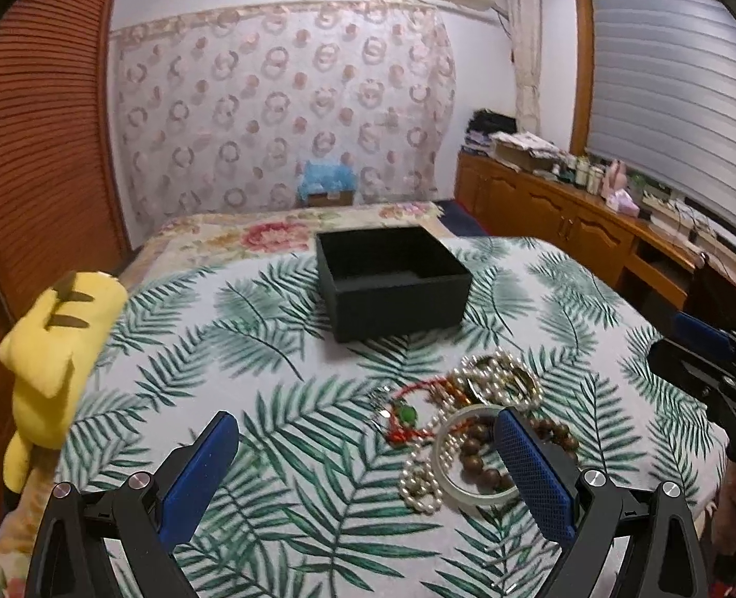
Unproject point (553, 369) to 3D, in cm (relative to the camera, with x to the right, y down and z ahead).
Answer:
(17.4, 6.3, 25.7)

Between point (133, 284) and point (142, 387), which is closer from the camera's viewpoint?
point (142, 387)

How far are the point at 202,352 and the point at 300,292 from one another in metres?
0.128

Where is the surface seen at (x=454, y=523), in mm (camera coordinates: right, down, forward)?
(52, 131, 149)

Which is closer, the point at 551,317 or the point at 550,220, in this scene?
the point at 551,317

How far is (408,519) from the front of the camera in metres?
0.152

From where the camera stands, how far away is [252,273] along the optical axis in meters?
0.380

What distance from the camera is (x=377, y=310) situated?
26.8cm

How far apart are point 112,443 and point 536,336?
40.5cm

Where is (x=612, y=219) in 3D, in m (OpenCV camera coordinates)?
(1.068, -0.374, 1.064)

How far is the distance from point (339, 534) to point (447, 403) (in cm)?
12.2

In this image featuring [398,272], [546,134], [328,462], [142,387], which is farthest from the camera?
[546,134]

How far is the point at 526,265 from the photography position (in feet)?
1.412

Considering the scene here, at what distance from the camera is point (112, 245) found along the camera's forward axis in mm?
924

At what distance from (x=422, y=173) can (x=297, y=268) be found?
80.26 inches

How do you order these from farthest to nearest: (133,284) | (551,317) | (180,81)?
1. (180,81)
2. (133,284)
3. (551,317)

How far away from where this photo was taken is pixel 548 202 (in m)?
1.435

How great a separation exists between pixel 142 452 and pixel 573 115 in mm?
2357

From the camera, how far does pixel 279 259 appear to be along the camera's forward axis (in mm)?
408

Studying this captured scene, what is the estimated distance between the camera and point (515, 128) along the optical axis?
1.854 m

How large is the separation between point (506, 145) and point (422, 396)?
6.237 ft

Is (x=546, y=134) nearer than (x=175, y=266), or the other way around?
(x=175, y=266)

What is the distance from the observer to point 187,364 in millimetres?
249
